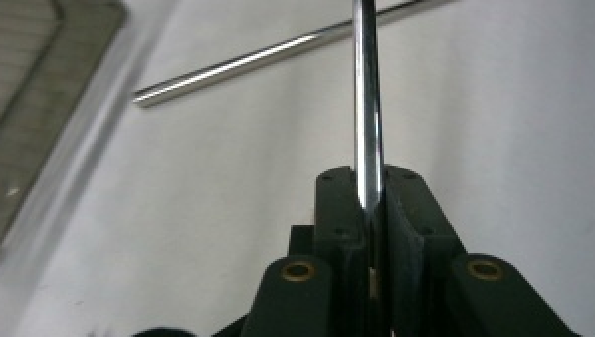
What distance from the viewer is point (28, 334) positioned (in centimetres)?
18.0

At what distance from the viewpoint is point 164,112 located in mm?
209

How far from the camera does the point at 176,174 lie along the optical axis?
0.194m

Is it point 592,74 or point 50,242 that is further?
point 50,242

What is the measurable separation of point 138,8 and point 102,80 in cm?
4.7

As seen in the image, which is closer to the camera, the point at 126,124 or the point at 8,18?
the point at 8,18

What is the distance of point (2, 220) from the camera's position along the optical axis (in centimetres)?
19.5

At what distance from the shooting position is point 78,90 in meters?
0.217

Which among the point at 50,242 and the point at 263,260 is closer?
the point at 263,260

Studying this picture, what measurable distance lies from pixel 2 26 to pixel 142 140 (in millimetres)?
67

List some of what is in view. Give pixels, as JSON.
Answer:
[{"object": "thin shiny metal rod", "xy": [367, 72]}]

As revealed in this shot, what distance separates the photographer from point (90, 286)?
0.182 metres

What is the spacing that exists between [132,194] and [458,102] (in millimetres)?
147

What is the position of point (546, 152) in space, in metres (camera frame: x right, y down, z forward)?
(0.098, -0.006, 0.162)

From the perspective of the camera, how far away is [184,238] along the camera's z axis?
0.596ft

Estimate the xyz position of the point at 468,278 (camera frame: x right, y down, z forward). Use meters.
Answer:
(0.027, 0.017, 0.065)

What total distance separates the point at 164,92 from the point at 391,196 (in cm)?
15.5

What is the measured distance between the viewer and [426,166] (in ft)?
0.560
